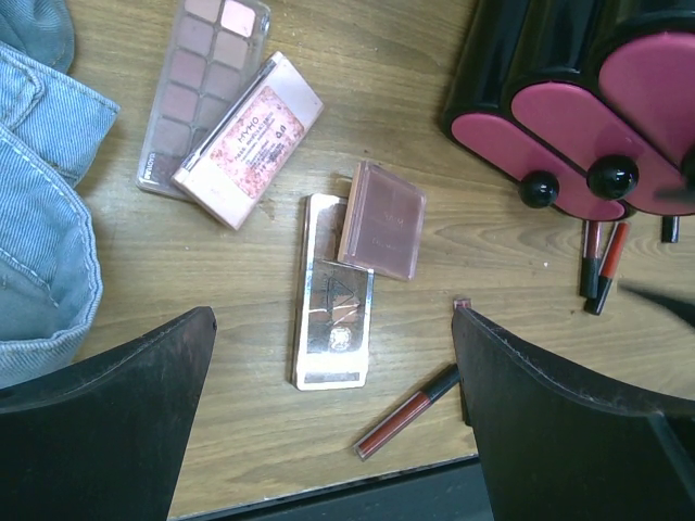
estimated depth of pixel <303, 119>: 11 inches
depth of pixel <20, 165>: 7 inches
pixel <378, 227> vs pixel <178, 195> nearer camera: pixel <178, 195>
